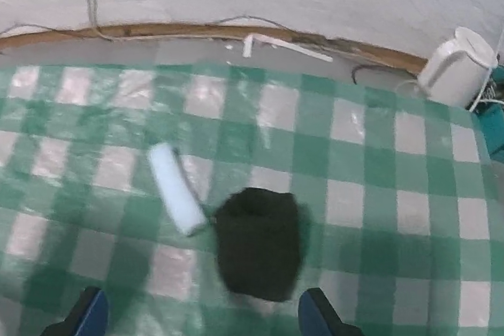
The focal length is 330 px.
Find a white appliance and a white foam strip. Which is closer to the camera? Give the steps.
White appliance: at (458, 69), depth: about 49.0 cm
White foam strip: at (175, 198), depth: about 23.3 cm
Compare the depths: 23.3 < 49.0
Closer: white foam strip
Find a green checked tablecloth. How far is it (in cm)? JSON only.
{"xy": [378, 206], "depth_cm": 22.9}
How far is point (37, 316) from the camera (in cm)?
21.5
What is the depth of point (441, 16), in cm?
54.7
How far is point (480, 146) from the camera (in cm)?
21.9
